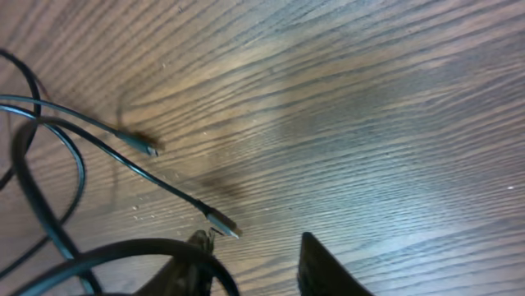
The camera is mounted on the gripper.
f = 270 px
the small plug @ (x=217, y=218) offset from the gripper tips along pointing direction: 10.7cm.
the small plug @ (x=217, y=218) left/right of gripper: Left.
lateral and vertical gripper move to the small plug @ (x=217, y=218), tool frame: 3.6cm to the left, 7.7cm down.
